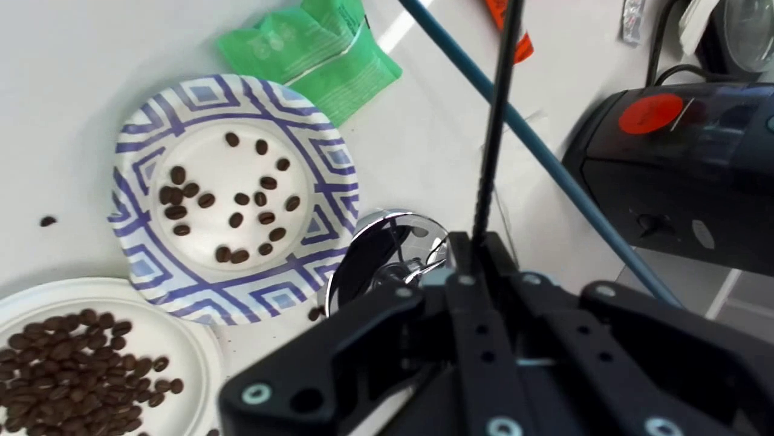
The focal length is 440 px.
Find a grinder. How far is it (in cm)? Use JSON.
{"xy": [695, 187], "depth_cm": 34.8}
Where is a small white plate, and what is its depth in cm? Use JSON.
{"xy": [181, 342], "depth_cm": 29.0}
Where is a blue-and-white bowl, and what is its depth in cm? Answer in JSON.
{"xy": [227, 170], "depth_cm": 28.7}
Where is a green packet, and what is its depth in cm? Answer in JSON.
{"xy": [314, 60], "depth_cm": 28.7}
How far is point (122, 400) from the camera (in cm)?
27.8
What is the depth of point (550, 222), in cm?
45.6
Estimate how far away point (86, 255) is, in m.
0.258
